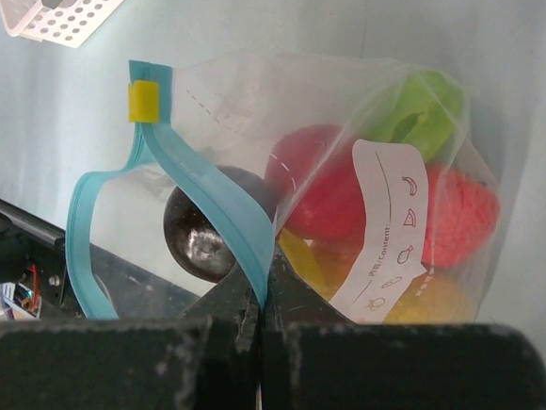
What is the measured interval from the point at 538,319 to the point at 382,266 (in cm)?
15.0

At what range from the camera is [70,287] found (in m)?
0.502

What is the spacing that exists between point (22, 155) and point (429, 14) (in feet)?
1.786

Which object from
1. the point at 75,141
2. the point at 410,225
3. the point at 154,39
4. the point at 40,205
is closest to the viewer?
the point at 410,225

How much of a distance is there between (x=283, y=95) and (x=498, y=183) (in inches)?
7.33

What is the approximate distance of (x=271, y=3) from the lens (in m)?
0.369

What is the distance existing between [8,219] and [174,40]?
36.0 centimetres

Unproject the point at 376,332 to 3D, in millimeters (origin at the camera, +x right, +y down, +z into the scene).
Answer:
(9, 11, 35)

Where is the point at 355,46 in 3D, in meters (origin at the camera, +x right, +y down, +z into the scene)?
(0.068, -0.130, 0.333)

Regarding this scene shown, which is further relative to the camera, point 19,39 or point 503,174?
point 19,39

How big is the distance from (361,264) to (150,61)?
350mm

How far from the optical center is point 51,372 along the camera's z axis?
0.032 m

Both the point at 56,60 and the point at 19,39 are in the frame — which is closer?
the point at 56,60

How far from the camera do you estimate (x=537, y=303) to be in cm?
27.7

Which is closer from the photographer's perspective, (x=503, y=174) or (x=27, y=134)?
(x=503, y=174)

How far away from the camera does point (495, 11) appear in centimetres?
28.5

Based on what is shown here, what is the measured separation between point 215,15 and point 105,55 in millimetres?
162

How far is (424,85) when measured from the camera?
0.295 m

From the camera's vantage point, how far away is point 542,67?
10.72 inches

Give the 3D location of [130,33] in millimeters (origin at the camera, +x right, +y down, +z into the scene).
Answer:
(-164, -196, 456)

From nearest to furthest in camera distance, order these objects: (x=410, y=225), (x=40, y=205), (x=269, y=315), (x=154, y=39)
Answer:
(x=269, y=315), (x=410, y=225), (x=154, y=39), (x=40, y=205)

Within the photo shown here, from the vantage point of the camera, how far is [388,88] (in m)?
0.313

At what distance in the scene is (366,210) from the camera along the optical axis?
8.25 inches
